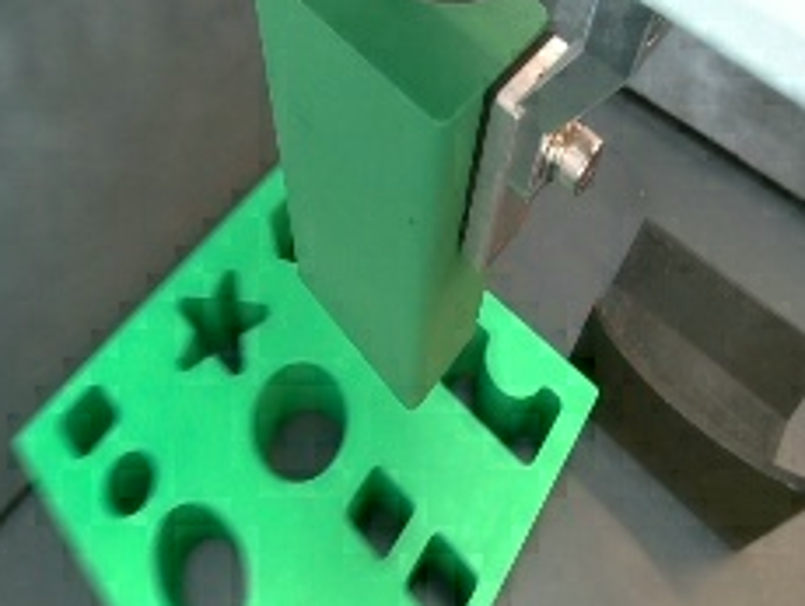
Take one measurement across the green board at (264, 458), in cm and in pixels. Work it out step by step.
Physical span ≈ 24.0 cm
Edge pixels: (90, 360), (498, 591)
Span in the image = √((498 − 90)² + (591 − 360)²) = 469 px
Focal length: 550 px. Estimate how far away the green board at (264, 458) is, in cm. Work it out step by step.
Distance = focal length × physical span ÷ span in the image = 550 × 24.0 ÷ 469 = 28.1 cm
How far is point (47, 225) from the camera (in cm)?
33.1
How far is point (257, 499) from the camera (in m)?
0.279
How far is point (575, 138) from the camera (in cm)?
11.3
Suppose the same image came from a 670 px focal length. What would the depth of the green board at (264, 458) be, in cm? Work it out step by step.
Distance = focal length × physical span ÷ span in the image = 670 × 24.0 ÷ 469 = 34.3 cm
